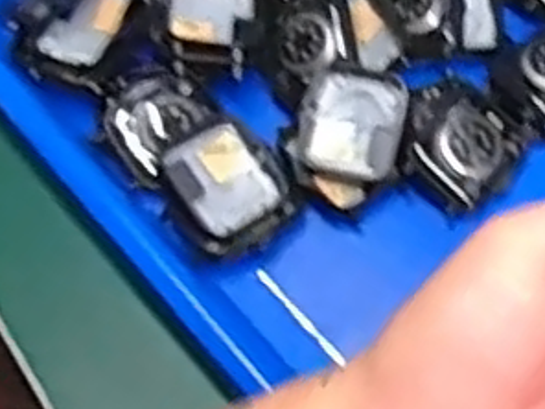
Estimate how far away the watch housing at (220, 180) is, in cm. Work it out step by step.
Edge pixels: (194, 132), (257, 248)
Actual size ≈ 4.9 cm
Apparent size = √((257 - 194)² + (248 - 132)²) = 132 px
Focal length ≈ 1090 px
Depth = focal length · actual size / apparent size = 1090 · 4.9 / 132 = 40.5 cm
